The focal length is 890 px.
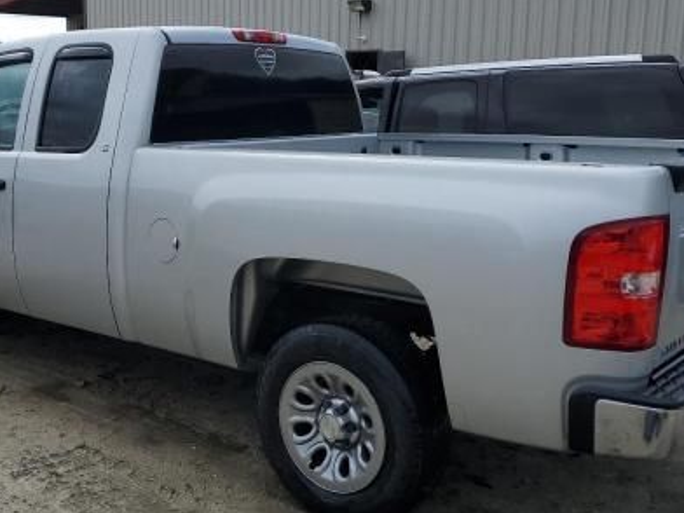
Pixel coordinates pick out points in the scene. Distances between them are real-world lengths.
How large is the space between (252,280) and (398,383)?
0.76 m

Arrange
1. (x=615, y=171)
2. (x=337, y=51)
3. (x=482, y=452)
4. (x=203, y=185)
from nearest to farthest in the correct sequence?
1. (x=615, y=171)
2. (x=203, y=185)
3. (x=482, y=452)
4. (x=337, y=51)

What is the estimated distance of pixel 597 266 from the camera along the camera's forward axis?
8.55 feet

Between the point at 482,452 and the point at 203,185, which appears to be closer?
the point at 203,185

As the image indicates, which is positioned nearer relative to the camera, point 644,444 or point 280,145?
point 644,444

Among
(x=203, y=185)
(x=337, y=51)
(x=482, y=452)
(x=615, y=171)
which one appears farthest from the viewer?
(x=337, y=51)

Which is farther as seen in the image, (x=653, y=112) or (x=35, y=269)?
(x=653, y=112)

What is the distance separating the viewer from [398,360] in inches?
124

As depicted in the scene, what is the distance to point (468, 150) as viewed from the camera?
510cm

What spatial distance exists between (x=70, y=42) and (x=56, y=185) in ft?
2.44

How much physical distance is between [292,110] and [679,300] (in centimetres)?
242

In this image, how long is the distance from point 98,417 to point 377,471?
181cm

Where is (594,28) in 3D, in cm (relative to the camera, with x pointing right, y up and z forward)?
(352, 319, 1266)

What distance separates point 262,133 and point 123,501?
1.89 meters

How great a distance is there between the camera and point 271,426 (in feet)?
11.4

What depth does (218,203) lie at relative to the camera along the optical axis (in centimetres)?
346

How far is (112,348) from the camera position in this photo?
551 cm

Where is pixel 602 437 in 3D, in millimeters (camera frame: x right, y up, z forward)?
(785, -545, 2716)

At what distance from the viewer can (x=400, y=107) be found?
7.10 m

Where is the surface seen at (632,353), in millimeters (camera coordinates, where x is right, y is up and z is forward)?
(857, -287, 2670)

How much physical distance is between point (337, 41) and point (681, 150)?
12.5 metres

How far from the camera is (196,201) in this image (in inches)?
139

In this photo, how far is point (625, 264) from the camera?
2596 millimetres
